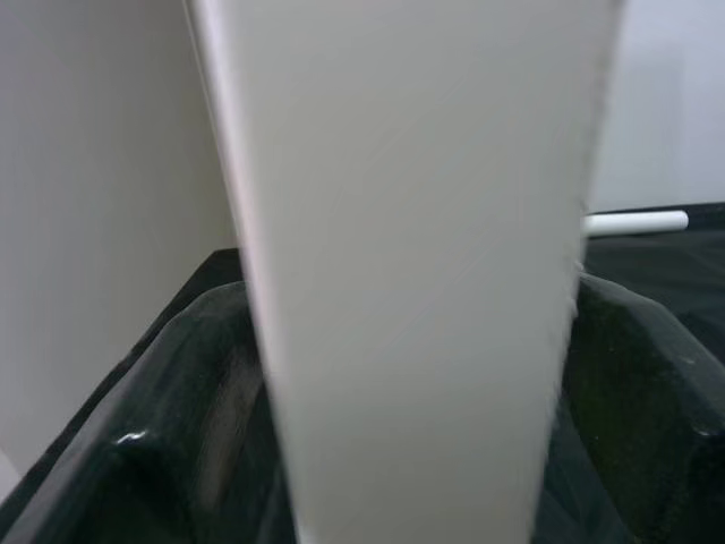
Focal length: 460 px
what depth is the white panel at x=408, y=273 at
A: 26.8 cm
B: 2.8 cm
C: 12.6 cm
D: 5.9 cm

D: 5.9 cm

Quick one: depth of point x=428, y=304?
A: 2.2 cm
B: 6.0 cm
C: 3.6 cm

B: 6.0 cm

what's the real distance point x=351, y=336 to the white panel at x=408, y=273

1.2 cm

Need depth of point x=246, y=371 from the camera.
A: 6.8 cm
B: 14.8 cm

A: 6.8 cm

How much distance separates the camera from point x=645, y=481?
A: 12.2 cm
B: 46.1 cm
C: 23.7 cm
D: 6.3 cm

D: 6.3 cm

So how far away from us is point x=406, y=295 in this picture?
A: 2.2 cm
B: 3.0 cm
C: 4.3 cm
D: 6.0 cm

D: 6.0 cm

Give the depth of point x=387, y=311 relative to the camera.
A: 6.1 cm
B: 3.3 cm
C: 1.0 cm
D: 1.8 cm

A: 6.1 cm

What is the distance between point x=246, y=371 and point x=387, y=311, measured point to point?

2.4 cm

